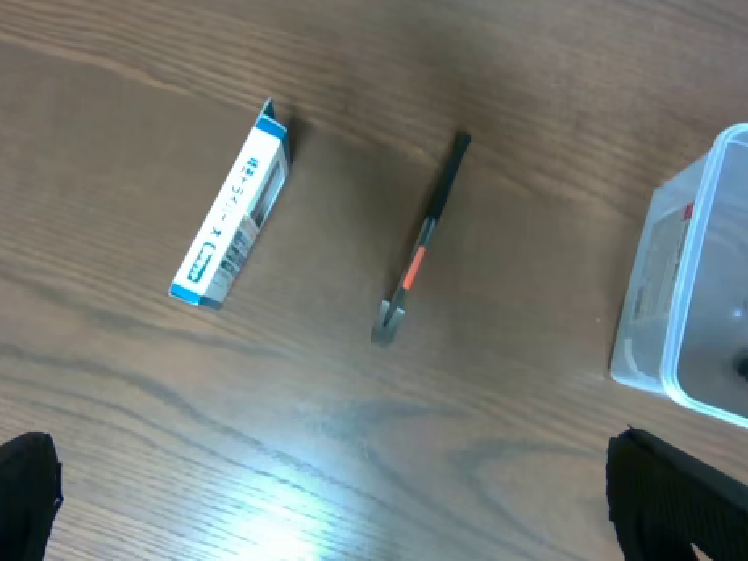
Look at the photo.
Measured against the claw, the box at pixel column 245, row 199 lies left.
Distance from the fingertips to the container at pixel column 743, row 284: 44.0 cm.
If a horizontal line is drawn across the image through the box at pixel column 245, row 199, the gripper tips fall below it.
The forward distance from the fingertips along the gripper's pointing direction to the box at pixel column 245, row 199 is 26.1 cm.
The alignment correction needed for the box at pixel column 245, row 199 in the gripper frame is 6.8 cm left and 3.7 cm down.
